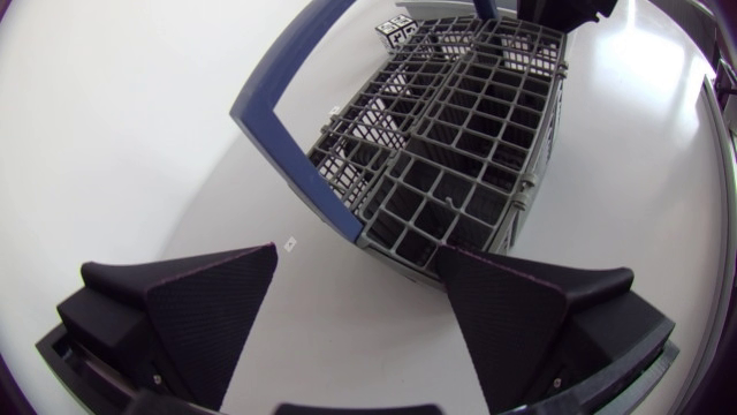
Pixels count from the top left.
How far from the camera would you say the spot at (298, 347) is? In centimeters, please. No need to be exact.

24 cm

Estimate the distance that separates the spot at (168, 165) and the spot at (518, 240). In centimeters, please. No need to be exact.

67 cm

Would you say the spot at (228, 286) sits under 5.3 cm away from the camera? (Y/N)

N

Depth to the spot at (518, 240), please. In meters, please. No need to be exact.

0.19 m

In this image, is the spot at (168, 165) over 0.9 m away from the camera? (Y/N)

N

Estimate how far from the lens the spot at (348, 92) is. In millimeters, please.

438 mm

